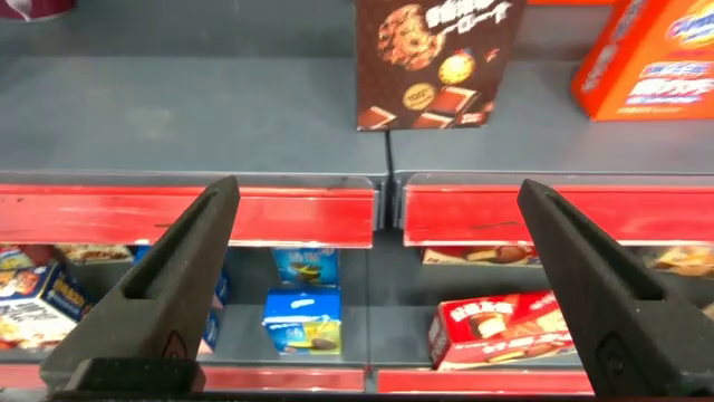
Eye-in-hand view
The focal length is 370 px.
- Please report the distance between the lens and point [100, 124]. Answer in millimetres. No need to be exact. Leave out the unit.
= 260
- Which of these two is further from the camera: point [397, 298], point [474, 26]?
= point [397, 298]
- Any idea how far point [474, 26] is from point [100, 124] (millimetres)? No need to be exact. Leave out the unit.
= 259
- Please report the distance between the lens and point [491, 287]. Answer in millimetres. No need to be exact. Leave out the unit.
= 619
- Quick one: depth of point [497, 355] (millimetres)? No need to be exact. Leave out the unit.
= 508
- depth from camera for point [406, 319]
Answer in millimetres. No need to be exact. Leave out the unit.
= 592
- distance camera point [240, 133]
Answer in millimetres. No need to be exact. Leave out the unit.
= 252
